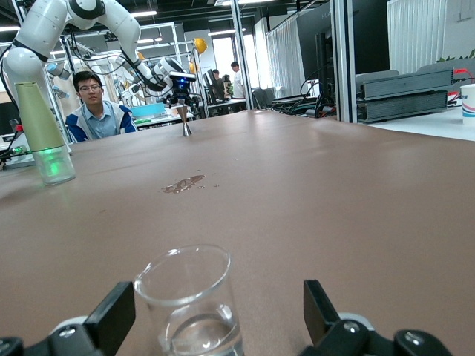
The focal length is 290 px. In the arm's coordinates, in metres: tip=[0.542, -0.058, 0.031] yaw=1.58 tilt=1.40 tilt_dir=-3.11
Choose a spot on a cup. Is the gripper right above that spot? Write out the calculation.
Cup: pixel (185, 289)
Going straight down, the gripper lands at: (230, 335)
Error right in the picture ≈ -0.036 m
Error up in the picture ≈ 0.049 m
Picture right, in the arm's axes = (cos(yaw), sin(yaw)) = (cos(1.58), sin(1.58)) = (-0.009, 1.000)
Picture up, in the arm's axes = (-sin(yaw), cos(yaw)) = (-1.000, -0.009)
Move = error right × picture right + error up × picture up = -0.036 × (-0.009, 1.000) + 0.049 × (-1.000, -0.009) = (-0.049, -0.036) m
New position = tip + move = (0.542, -0.058) + (-0.049, -0.036) = (0.493, -0.094) m
Length of the move = √((-0.049)² + (-0.036)²) = 0.061 m
Lined up (within 0.02 m)? 0.061 ≥ 0.02, so no
